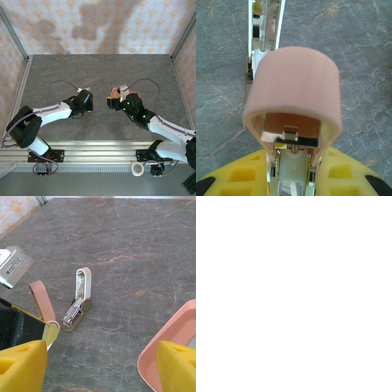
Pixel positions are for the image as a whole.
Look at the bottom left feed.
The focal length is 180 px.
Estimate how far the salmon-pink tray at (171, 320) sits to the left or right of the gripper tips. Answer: 0.090 metres to the right
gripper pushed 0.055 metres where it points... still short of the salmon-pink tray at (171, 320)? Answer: yes
